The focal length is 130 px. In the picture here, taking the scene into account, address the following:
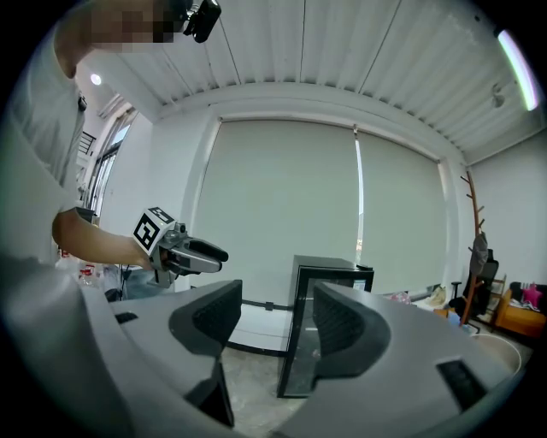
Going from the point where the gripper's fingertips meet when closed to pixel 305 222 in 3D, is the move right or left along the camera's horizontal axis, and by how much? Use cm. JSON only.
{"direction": "right", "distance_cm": 27.6}

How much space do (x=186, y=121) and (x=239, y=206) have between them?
1366 mm

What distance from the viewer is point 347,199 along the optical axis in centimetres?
119.9

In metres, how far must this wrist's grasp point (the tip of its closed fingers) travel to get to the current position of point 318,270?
0.539

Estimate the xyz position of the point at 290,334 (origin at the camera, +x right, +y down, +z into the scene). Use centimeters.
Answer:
(7.1, 62.9, 55.9)

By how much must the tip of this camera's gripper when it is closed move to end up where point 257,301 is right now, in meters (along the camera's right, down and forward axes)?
(-0.188, 0.777, 1.054)

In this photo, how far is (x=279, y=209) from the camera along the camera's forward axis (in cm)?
122.2

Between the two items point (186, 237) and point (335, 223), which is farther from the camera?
point (335, 223)

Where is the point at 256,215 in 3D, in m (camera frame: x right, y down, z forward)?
(-0.194, -0.036, 1.228)

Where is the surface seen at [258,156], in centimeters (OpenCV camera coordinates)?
(-19.7, -67.0, 128.8)

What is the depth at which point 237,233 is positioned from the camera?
1.223 metres

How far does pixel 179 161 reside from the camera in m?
1.127

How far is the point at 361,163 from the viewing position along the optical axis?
122.6 centimetres

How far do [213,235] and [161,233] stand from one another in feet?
3.771

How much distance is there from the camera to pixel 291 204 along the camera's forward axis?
48.09 inches

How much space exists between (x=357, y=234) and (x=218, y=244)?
4.586ft

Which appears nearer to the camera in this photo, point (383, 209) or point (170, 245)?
point (170, 245)

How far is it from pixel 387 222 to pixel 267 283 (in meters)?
1.410

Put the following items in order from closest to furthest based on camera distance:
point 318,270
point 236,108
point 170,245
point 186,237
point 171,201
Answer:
point 170,245
point 186,237
point 318,270
point 171,201
point 236,108

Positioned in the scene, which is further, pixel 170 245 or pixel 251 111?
pixel 251 111

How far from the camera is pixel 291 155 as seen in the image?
1.270 metres

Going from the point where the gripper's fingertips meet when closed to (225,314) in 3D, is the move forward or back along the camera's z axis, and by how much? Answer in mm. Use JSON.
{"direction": "back", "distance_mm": 34}

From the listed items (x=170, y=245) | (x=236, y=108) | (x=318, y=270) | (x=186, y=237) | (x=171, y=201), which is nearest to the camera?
(x=170, y=245)

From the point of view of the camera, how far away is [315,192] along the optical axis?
1.221 metres

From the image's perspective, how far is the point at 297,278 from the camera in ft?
1.963

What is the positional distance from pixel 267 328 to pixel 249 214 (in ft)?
3.557

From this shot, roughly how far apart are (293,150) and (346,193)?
0.709 m
